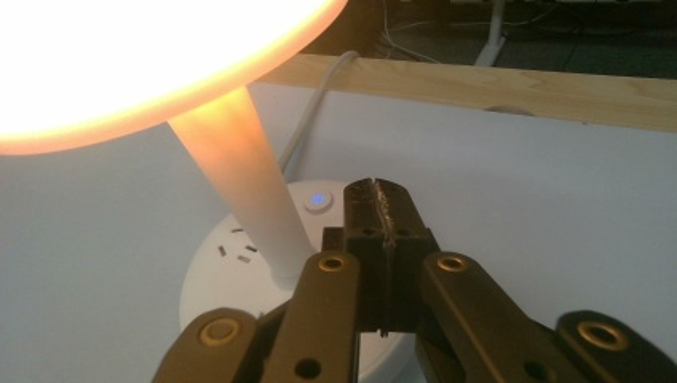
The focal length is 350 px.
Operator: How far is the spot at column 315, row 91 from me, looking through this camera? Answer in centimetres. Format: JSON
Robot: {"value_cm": 31.0}
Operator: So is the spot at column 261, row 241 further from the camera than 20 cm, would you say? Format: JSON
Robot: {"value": false}
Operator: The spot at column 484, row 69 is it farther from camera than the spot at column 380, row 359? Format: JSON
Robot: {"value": true}
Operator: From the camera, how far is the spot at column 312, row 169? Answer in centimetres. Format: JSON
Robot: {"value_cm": 24.8}
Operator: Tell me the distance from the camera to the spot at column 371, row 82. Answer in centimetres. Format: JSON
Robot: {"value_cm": 34.1}
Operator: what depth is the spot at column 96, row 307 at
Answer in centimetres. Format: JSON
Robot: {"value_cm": 20.1}
